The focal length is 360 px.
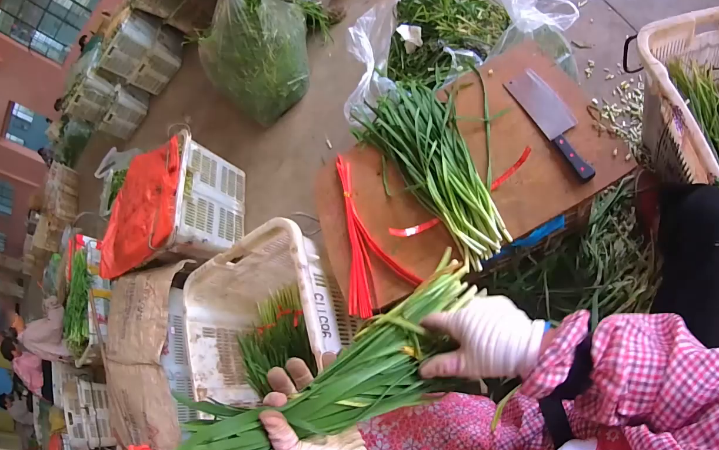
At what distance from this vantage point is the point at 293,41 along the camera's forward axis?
1.390 metres

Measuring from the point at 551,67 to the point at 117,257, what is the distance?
165.0 centimetres

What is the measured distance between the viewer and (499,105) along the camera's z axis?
2.172 feet

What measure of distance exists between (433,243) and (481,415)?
12.79 inches

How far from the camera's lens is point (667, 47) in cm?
47.6

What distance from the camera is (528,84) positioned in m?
0.633

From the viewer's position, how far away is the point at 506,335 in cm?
31.0

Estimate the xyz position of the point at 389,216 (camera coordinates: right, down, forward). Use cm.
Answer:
(6.1, -1.7, 73.4)

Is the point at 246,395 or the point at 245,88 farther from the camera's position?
the point at 245,88

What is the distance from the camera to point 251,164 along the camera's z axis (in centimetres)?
165.4

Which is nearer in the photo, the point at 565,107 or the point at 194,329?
the point at 565,107

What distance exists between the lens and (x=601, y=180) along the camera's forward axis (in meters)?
0.515

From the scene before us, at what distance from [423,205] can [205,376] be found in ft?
2.506

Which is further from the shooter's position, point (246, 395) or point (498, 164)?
point (246, 395)

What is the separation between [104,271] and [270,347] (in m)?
1.015

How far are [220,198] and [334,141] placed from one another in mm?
512

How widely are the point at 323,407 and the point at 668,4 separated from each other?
1609 mm

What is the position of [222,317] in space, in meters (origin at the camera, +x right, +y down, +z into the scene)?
(-0.433, 0.288, 1.058)

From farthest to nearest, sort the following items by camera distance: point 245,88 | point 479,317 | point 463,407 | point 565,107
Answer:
point 245,88
point 565,107
point 463,407
point 479,317

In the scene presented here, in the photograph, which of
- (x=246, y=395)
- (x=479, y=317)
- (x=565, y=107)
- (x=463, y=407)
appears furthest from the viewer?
(x=246, y=395)

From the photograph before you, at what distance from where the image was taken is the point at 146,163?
138.7cm

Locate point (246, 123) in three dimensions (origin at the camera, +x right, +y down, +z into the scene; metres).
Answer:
(-0.545, -0.486, 1.636)

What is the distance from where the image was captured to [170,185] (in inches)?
46.45
